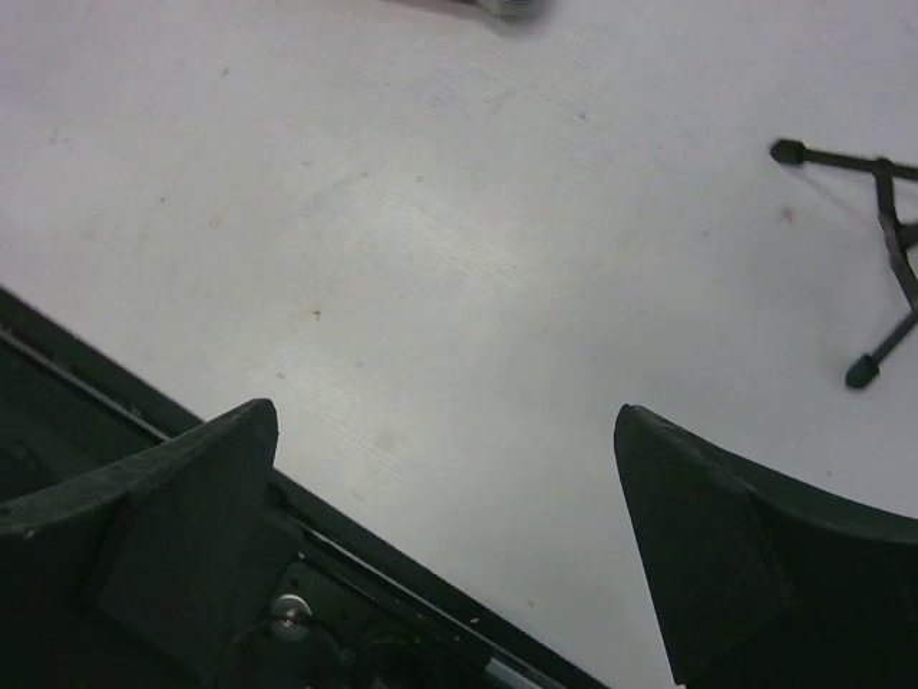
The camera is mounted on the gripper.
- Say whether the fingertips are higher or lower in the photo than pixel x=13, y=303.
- lower
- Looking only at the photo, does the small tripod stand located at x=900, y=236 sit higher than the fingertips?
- yes
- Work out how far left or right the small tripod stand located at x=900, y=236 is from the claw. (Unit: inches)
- right by 10.6 inches
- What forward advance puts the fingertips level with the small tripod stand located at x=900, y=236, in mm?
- 182 millimetres
